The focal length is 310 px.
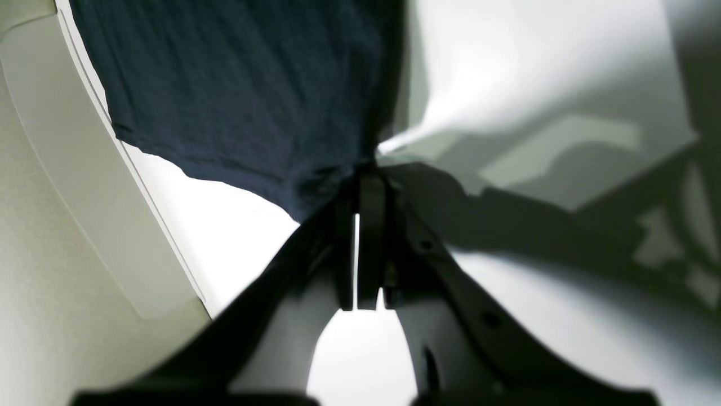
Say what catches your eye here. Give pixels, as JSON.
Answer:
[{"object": "T-shirt", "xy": [253, 96]}, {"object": "pale raised strip", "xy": [84, 170]}]

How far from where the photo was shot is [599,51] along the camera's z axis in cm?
7.0
